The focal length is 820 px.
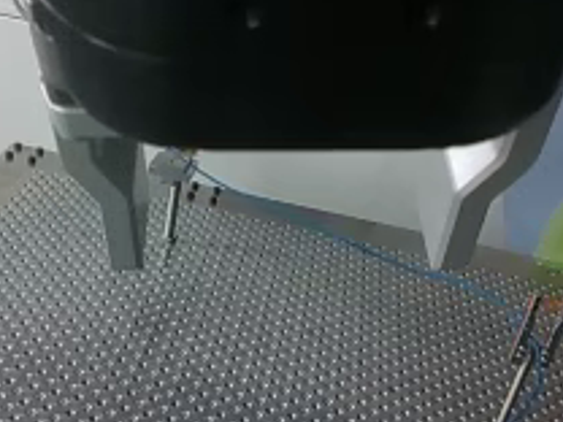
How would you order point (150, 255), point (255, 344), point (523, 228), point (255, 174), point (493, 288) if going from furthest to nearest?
1. point (255, 174)
2. point (523, 228)
3. point (493, 288)
4. point (150, 255)
5. point (255, 344)

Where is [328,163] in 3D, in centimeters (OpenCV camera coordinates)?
(8.7, -8.7, 152.7)

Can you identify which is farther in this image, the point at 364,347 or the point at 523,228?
the point at 523,228

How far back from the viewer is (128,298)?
2.681 feet

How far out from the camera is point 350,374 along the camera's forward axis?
78.1 centimetres

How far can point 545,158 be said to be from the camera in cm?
134.9

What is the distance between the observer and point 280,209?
3.459ft

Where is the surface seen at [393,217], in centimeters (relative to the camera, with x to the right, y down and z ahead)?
(21.0, 1.3, 156.1)

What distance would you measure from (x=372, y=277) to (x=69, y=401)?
0.402 meters

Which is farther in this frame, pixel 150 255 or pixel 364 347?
pixel 150 255

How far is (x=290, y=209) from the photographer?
3.476ft

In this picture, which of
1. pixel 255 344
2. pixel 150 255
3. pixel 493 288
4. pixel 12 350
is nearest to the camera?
pixel 12 350

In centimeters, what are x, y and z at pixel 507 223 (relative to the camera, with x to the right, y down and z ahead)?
(34.3, 1.9, 128.3)

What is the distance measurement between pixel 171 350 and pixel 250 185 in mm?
827

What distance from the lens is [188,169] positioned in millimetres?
854

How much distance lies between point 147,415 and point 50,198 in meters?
0.378

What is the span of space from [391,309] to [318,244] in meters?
0.137

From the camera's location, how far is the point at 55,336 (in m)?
0.742

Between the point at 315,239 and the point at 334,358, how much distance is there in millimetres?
233

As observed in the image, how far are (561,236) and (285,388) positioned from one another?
1.617 ft

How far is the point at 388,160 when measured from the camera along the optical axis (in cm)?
151.1

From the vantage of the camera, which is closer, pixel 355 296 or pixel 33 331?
pixel 33 331

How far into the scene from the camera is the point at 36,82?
153.4 centimetres
